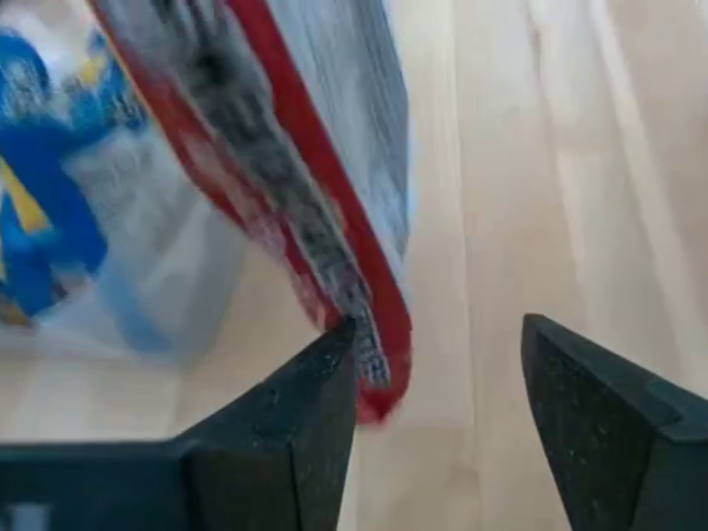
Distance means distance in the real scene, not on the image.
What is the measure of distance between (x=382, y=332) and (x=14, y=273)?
0.147 meters

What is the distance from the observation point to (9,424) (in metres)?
0.266

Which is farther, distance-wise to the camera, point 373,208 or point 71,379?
point 71,379

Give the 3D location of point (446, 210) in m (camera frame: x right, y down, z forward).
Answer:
(0.049, -0.029, 0.248)

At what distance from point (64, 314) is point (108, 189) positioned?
0.182 feet

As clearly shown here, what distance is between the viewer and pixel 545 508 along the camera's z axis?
17.0cm

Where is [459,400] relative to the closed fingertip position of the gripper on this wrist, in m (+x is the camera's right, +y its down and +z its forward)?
(0.026, 0.038, 0.091)

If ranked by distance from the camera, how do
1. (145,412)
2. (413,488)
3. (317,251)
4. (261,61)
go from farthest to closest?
(145,412)
(413,488)
(317,251)
(261,61)

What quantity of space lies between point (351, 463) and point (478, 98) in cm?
21.4

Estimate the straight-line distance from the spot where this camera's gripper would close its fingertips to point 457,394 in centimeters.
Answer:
10.2

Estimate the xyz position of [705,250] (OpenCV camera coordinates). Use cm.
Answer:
(15.4, -0.7, 19.6)

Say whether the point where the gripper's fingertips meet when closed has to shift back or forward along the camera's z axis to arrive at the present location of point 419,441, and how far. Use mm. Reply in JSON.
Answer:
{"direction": "forward", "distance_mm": 88}

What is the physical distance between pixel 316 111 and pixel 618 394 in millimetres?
67

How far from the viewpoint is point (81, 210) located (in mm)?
170

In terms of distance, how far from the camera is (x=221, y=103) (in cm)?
8.0

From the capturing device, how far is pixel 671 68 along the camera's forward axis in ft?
0.812

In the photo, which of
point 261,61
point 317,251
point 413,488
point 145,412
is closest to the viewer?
point 261,61

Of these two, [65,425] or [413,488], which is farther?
[65,425]

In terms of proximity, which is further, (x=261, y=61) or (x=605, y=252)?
(x=605, y=252)

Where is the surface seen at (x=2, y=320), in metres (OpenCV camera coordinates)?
(-0.155, 0.024, 0.221)

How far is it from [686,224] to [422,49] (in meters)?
0.200

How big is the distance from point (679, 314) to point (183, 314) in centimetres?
21.8

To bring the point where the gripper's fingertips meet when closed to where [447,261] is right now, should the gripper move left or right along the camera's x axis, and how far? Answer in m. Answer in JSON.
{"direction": "right", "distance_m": 0.028}

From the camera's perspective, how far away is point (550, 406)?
0.085 m

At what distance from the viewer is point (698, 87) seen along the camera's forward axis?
0.236 m

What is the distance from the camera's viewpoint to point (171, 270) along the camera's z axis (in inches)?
8.32

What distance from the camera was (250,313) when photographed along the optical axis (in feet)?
0.833
